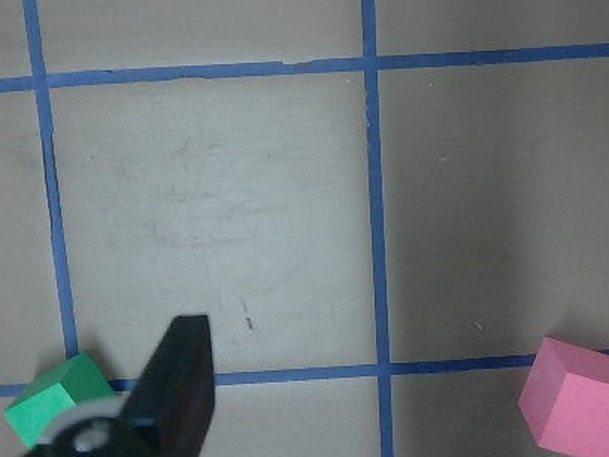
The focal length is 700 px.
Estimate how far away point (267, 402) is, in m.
0.55
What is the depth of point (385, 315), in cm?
53.8
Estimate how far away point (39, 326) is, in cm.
53.1
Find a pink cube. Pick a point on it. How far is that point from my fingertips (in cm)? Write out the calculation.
Where the fingertips would meet: at (420, 326), depth ≈ 15.9 cm
Pink cube: at (575, 406), depth ≈ 48.8 cm
Ahead = object depth − fingertip depth = 48.8 − 15.9 = 32.9 cm
Right of the fingertips ≈ 13.2 cm
Down from the fingertips ≈ 13.6 cm
Straight-line distance = √(ahead² + right² + down²) = √(32.9² + 13.2² + 13.6²) = 38.0 cm
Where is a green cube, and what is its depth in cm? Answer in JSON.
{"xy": [78, 383], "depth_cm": 50.5}
